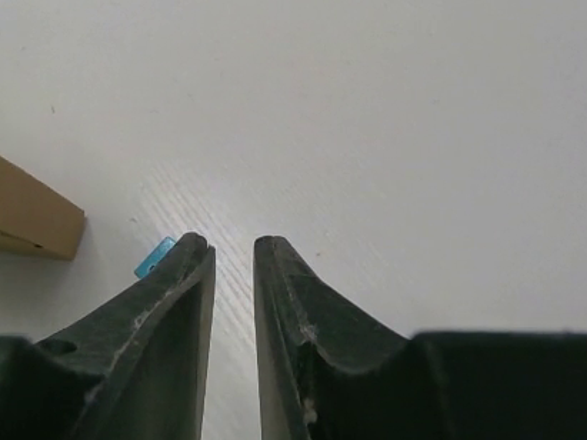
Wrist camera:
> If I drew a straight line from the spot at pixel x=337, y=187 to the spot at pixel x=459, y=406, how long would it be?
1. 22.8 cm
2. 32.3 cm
2.
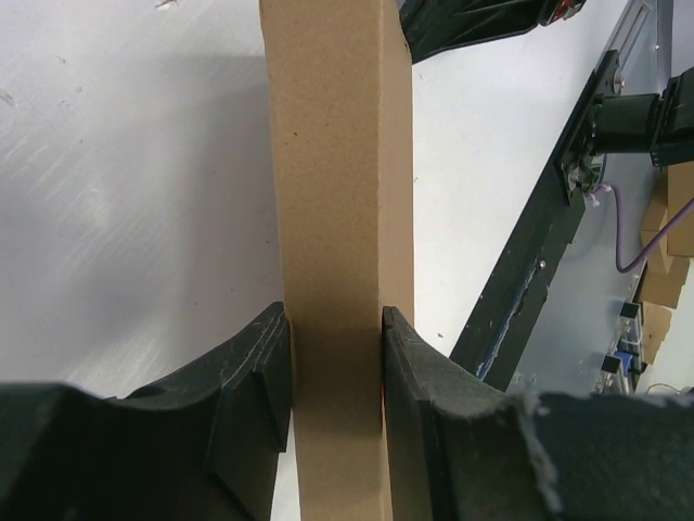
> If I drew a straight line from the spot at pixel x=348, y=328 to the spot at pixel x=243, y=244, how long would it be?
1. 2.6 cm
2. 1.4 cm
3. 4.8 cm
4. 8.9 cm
4.
